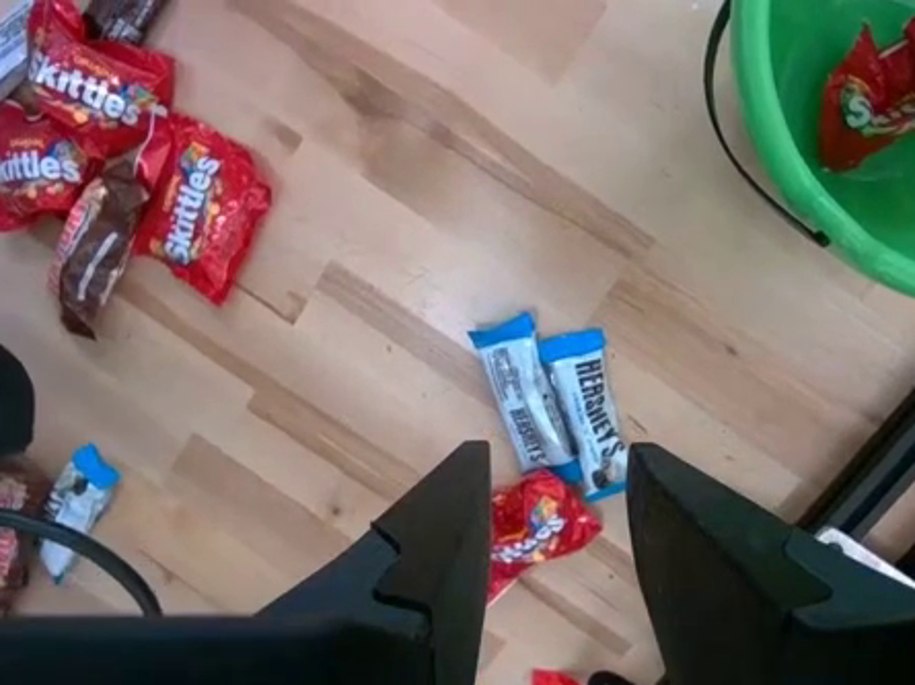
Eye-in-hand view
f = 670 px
Prompt: If you crop this photo from the top edge downward, is the brown candy bar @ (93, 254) the last of the two to be cut away, compared with the red packet @ (901, 89)?
Response: yes

Prompt: If the photo were read like a map with north at the top, which of the red packet @ (901, 89) or the brown candy bar would be further north?
Response: the red packet

Prompt: Would someone who claims the red packet @ (901, 89) lies left of the image centre be mistaken?
Response: yes

Prompt: If some code reports x(the brown candy bar) < x(the red packet @ (901, 89)) for this photo, which way across the image, left or right, does its x-axis run?
Response: right

Prompt: To centre the brown candy bar in a zoomed-in view, which direction should the image itself be dragged, left or right?
Response: right

